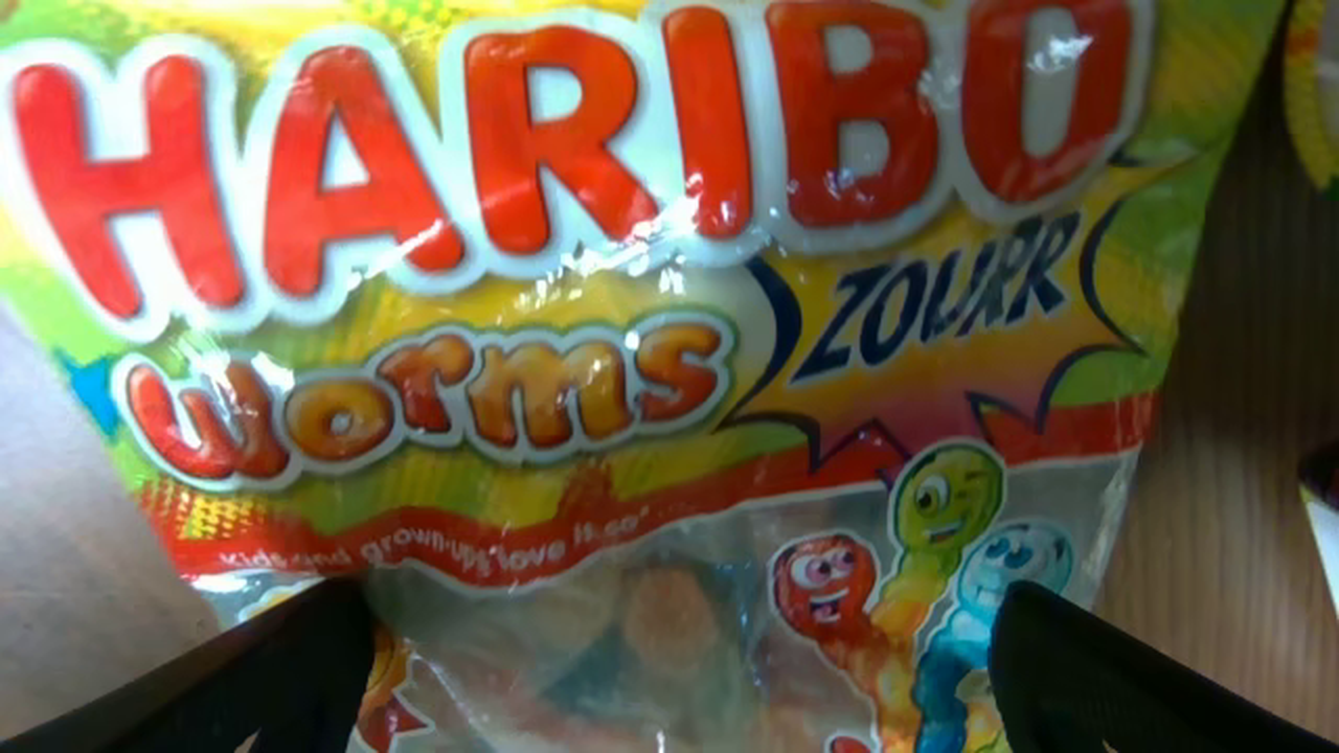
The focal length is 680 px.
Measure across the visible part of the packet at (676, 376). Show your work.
Actual span ≈ 12.2 cm
Edge pixels: (70, 376), (1160, 376)
Apparent span = 1160 − 70 = 1090 px
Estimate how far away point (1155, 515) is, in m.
0.12
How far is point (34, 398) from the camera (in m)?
0.09
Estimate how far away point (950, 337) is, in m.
0.07
